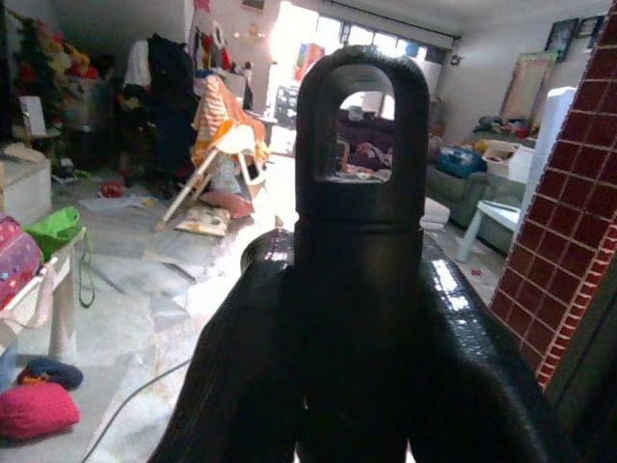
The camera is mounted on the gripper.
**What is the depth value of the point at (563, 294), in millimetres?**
Maybe 637 millimetres.

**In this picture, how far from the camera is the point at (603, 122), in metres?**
It's 0.612 metres away.

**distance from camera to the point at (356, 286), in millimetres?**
Looks like 64 millimetres.

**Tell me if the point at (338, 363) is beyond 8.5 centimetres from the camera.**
no

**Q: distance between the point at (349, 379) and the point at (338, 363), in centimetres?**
Approximately 0.4 centimetres.

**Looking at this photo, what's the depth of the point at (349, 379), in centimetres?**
Its depth is about 6.8 centimetres.

